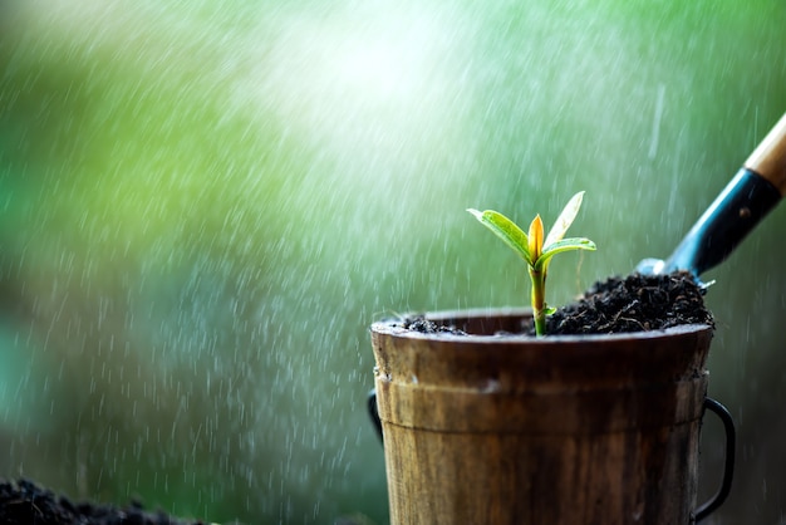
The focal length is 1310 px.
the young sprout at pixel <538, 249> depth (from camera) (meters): 0.504
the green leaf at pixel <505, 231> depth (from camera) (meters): 0.501
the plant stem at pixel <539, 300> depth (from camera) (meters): 0.503
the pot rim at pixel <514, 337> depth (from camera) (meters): 0.460
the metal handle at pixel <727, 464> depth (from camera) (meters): 0.500
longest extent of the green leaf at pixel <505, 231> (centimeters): 3.1
